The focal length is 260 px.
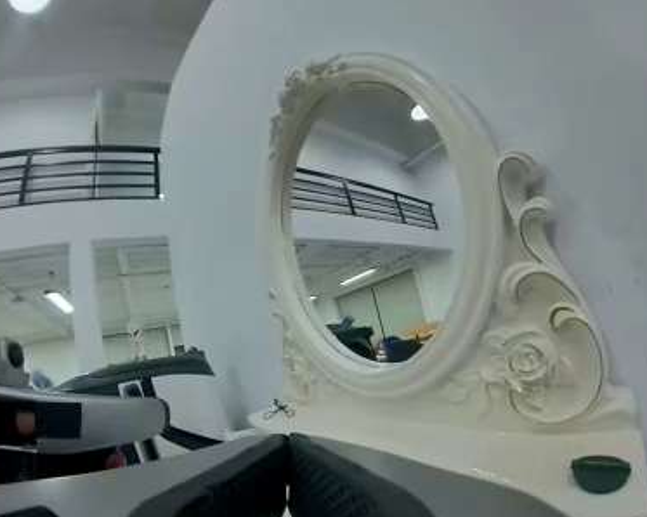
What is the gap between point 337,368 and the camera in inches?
19.63

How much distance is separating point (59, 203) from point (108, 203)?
503 mm

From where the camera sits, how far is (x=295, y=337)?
24.25 inches

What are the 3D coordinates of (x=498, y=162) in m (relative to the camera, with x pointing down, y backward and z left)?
(-0.119, -0.287, -0.207)

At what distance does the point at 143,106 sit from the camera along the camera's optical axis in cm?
321.3

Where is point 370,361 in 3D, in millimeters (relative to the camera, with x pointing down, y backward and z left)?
(202, -493, -97)

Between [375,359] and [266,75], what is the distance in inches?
31.98

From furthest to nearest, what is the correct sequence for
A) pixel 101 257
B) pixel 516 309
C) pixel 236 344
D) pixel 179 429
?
pixel 101 257, pixel 236 344, pixel 179 429, pixel 516 309

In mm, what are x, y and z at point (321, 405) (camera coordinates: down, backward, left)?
(341, -554, -2)

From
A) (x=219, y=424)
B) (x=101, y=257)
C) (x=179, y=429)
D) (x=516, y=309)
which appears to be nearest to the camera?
(x=516, y=309)

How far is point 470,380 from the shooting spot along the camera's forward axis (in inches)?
12.35

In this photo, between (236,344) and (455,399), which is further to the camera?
(236,344)

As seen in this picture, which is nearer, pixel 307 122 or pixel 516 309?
pixel 516 309

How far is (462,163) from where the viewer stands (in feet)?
1.098

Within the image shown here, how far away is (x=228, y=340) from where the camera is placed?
1055 millimetres

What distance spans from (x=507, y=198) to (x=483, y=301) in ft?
0.409

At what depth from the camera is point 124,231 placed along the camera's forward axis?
2195 mm

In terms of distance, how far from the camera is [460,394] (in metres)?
0.323

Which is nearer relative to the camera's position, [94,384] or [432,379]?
[432,379]

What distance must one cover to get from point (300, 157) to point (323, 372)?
20.48 inches

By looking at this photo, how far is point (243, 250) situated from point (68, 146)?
3.244m

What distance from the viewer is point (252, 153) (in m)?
0.792

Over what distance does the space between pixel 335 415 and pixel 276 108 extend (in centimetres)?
77.2
